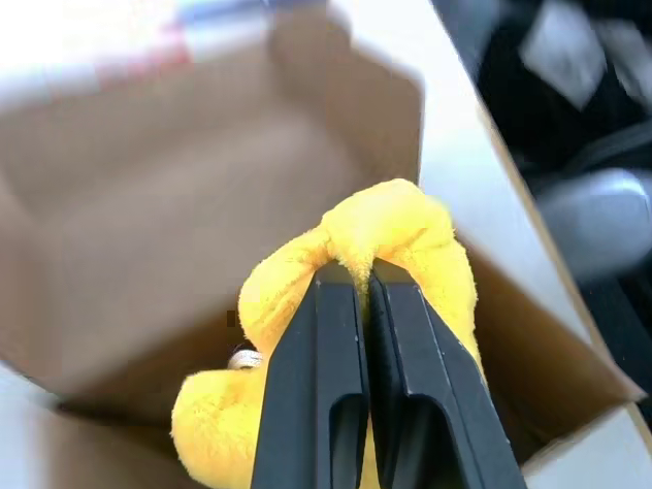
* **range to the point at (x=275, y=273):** 10 centimeters
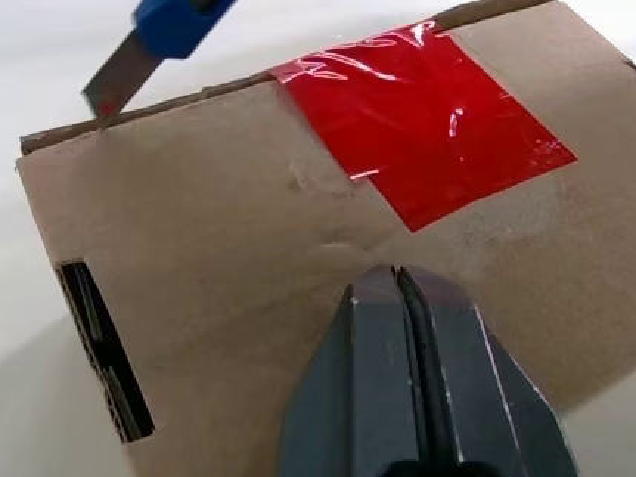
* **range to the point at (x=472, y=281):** 10 centimeters
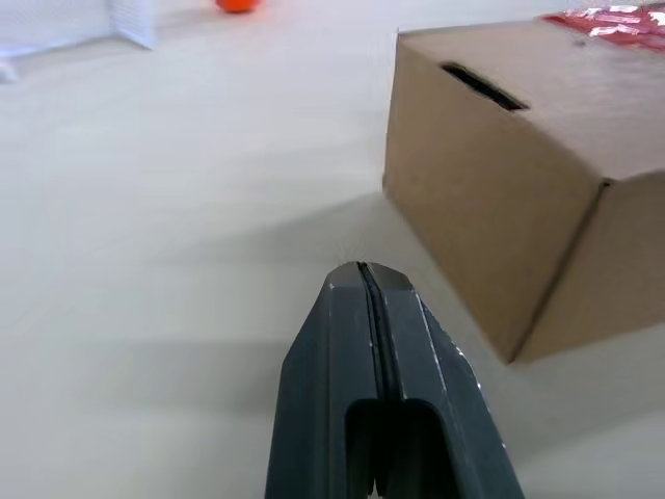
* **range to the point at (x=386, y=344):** 6 centimeters
